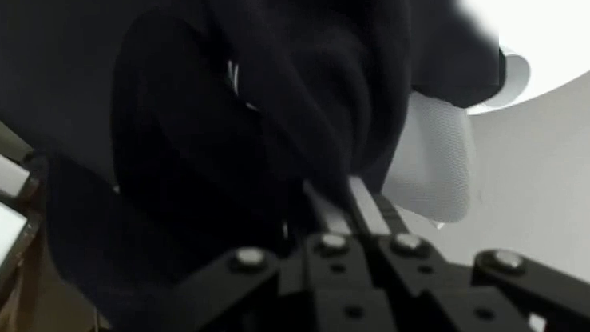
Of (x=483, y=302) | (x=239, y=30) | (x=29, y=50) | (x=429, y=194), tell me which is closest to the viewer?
(x=483, y=302)

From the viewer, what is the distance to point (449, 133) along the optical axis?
553 millimetres

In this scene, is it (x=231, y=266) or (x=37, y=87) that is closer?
(x=231, y=266)

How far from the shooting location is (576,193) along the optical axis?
1.201 meters

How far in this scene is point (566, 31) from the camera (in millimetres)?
928

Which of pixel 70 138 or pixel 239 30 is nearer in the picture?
pixel 239 30

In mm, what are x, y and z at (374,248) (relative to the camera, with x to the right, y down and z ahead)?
(18, 19, 138)

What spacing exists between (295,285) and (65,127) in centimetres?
96.9

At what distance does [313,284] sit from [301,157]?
0.205 ft

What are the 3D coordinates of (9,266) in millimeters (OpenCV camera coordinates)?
(-516, 183, 1015)

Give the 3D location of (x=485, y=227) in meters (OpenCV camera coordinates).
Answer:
(0.389, 0.126, 1.267)

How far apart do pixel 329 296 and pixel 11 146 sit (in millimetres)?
1615

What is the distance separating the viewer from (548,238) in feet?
3.946

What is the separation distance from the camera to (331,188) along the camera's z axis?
16.2cm

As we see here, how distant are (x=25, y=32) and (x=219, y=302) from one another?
0.915m

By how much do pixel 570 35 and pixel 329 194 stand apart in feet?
2.937

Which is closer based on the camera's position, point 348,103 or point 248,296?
point 248,296

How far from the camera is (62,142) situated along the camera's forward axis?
1025 millimetres

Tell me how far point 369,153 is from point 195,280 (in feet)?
0.283

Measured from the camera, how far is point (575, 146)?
1.226m

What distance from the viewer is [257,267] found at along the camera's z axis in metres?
0.119

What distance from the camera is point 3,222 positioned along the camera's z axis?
3.150ft

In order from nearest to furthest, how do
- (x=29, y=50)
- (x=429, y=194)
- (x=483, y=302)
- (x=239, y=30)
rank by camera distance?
(x=483, y=302) → (x=239, y=30) → (x=429, y=194) → (x=29, y=50)
